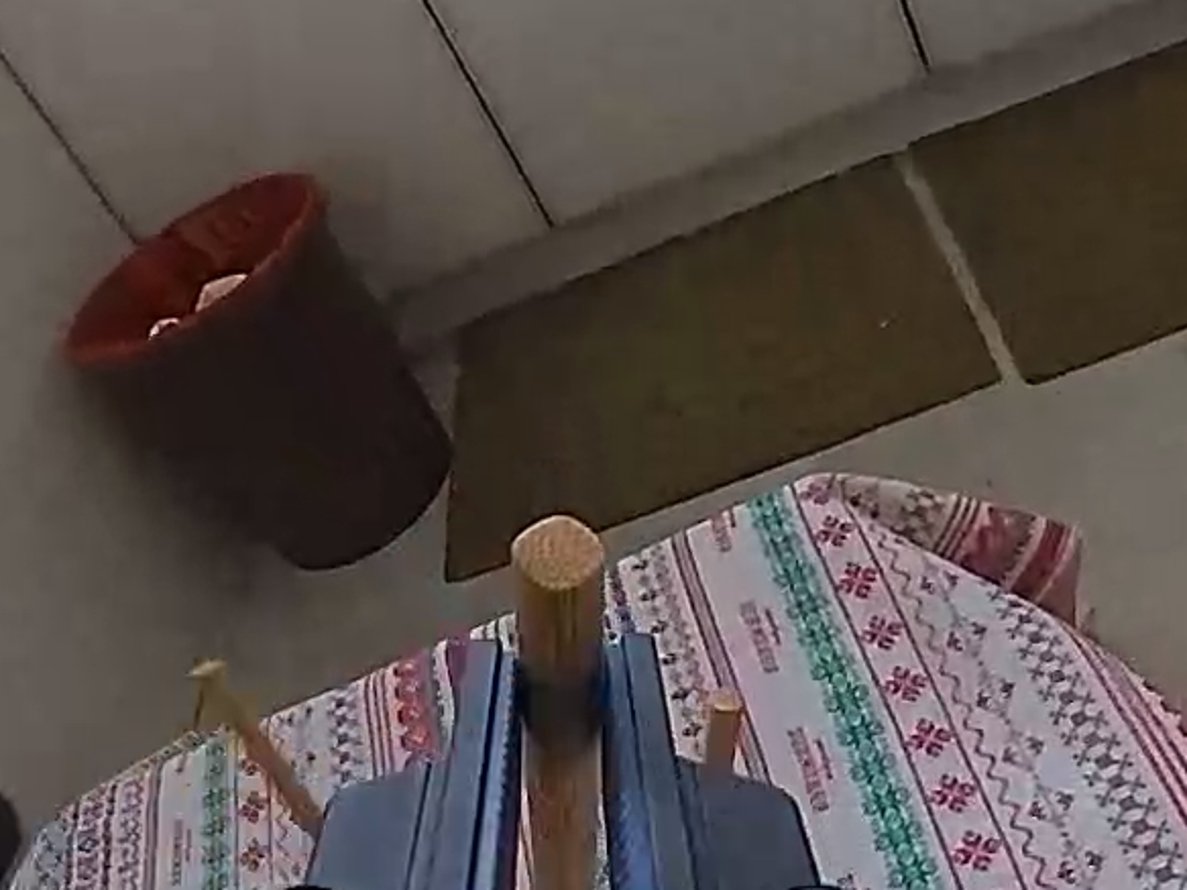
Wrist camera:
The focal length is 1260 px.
Question: Along whichever side is longest, how long is the dark bin?
Answer: 36.8 centimeters

Question: Edge to edge, how wide is the dark bin?
Answer: 24.5 centimeters

Question: Can you tell me which is farther away, the striped cloth or the dark bin?
Answer: the dark bin

Question: How far is the striped cloth at (951, 770) located from the dark bin at (284, 402)?
Answer: 72.9 centimeters

